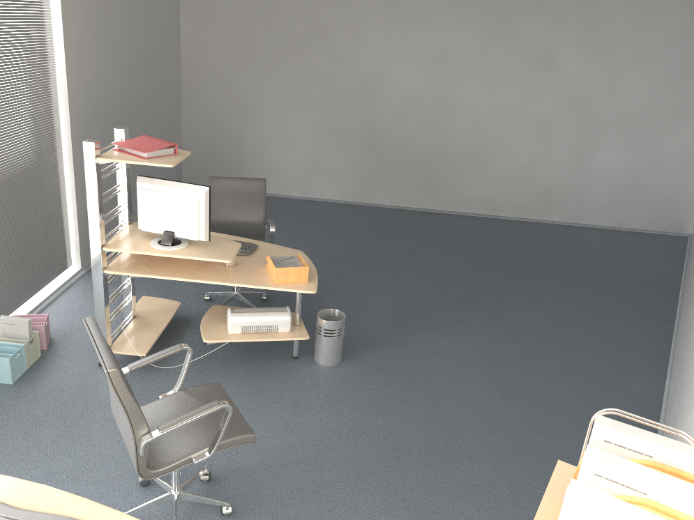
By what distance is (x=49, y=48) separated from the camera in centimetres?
484

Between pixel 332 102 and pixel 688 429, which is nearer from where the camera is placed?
pixel 688 429

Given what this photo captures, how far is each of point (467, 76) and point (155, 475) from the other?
21.4 feet

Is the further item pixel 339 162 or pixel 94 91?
pixel 339 162

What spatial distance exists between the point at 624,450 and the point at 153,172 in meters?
6.84

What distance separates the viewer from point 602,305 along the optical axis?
6.00 m

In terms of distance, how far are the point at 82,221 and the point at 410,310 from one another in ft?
10.0

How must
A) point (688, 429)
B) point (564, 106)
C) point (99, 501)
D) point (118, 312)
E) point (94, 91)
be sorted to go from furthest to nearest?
point (564, 106)
point (94, 91)
point (118, 312)
point (99, 501)
point (688, 429)

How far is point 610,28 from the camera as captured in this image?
24.7 ft

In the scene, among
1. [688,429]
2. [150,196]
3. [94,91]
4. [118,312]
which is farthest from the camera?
[94,91]

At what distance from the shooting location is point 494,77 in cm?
781

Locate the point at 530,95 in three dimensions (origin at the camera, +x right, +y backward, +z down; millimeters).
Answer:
(2332, -7867, -2097)

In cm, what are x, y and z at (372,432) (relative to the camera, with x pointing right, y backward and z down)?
(16, -386, 108)

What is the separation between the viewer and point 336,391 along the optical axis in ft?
13.9

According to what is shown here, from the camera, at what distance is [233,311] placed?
4281 mm

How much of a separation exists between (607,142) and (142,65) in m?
5.78

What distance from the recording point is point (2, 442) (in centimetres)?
349

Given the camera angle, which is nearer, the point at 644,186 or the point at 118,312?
the point at 118,312

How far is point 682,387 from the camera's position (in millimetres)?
3722

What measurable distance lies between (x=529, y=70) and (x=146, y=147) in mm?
5511

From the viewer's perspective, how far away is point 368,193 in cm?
844

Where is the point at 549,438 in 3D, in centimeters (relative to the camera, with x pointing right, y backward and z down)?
(130, -397, 114)

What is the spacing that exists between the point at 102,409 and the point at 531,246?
5332mm
